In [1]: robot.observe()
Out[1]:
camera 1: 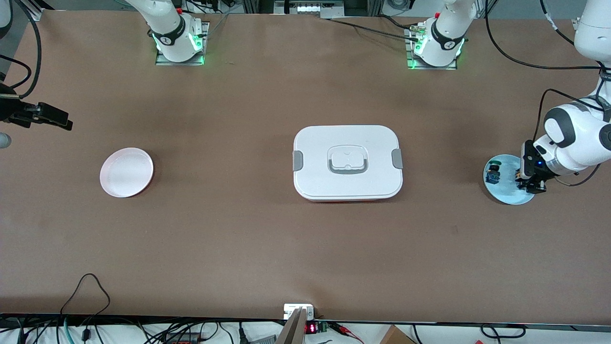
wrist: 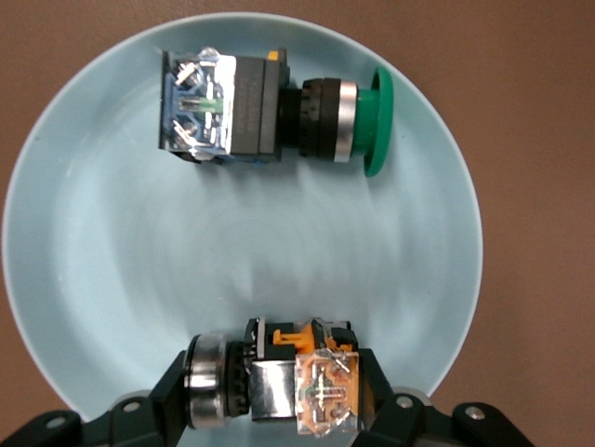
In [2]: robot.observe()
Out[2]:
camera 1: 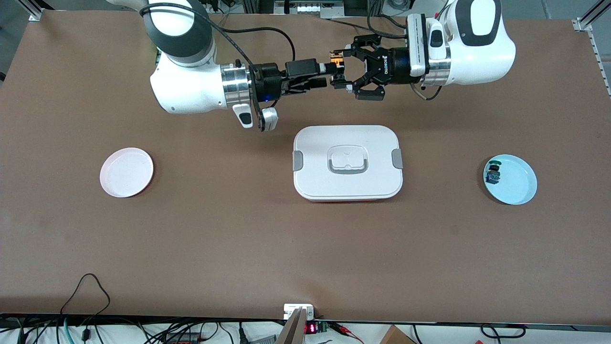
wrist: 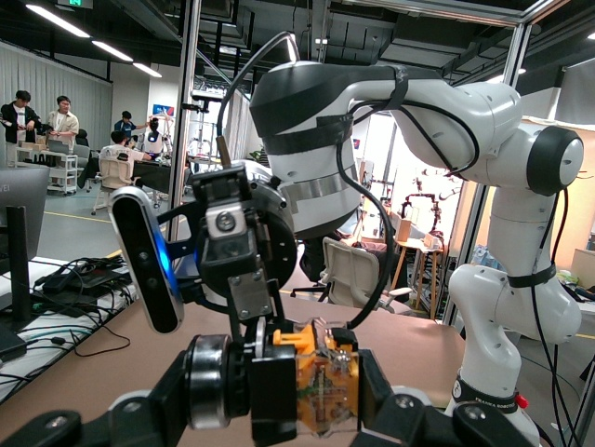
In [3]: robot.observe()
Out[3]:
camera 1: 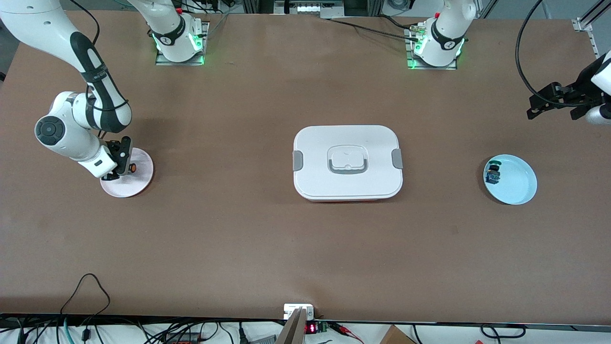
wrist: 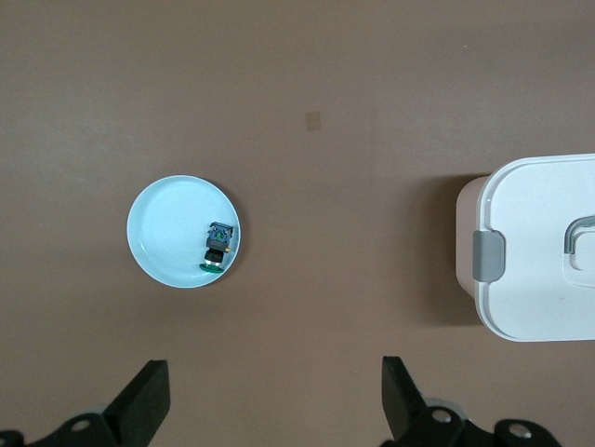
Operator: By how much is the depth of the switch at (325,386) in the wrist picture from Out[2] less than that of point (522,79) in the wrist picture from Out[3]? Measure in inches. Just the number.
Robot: 17.1
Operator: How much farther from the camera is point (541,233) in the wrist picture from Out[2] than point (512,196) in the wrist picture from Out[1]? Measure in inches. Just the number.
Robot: 18.6
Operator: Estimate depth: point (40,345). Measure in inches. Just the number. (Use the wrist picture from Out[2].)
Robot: 36.4
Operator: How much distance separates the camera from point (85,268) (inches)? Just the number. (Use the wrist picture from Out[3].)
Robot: 24.0
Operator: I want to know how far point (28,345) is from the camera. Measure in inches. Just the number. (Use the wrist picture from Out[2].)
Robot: 35.6
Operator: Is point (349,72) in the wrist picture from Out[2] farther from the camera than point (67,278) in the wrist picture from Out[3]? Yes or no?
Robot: No
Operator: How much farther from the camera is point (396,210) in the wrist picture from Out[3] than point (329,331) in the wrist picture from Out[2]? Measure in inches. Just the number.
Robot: 17.6
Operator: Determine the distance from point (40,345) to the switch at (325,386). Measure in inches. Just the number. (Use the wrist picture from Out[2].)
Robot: 42.4
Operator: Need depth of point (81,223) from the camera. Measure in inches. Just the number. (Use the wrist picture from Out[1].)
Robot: 6.0
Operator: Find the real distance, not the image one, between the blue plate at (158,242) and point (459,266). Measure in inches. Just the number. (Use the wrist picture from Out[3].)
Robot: 19.5
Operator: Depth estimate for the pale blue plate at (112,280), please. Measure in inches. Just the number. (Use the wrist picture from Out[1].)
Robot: 6.1
